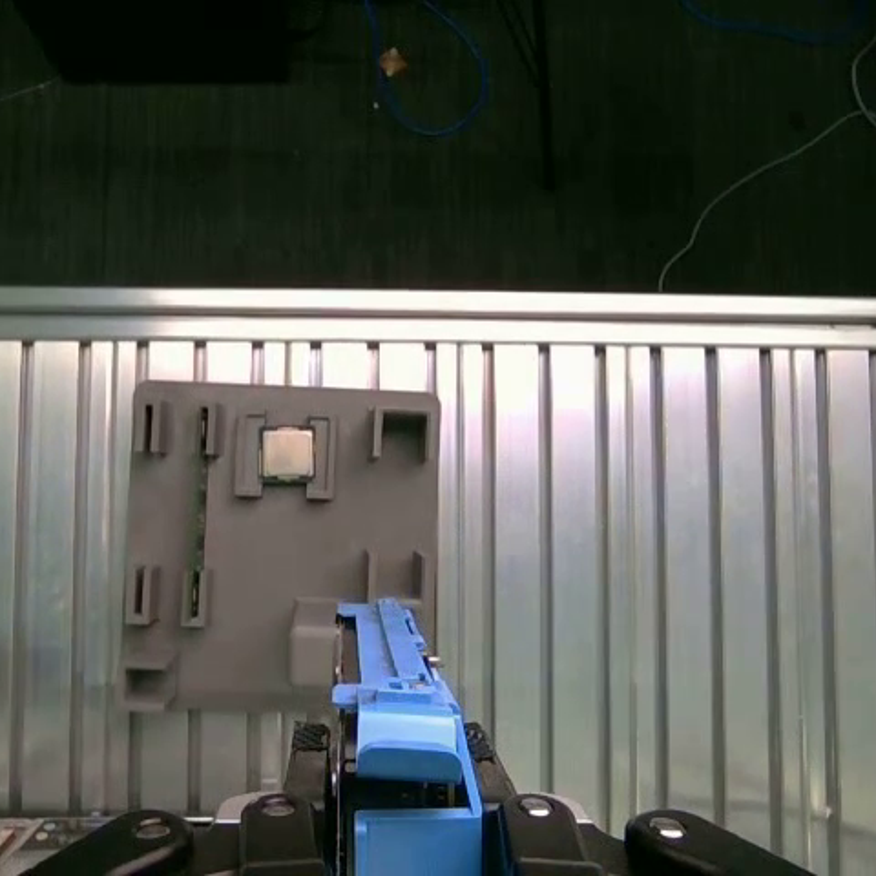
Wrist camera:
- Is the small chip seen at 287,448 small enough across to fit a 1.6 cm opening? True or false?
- false
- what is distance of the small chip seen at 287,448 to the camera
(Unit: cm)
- roughly 47.2 cm
